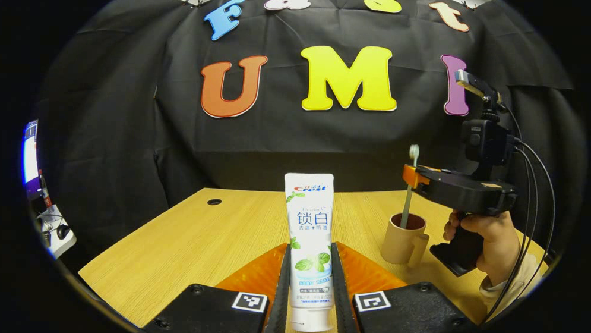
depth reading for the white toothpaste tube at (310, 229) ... 12.3 centimetres
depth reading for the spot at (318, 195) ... 13.1 centimetres
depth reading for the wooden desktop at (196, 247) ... 35.1 centimetres
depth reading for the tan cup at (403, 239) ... 26.6 centimetres
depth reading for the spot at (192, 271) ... 27.1 centimetres
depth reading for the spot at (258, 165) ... 69.0 centimetres
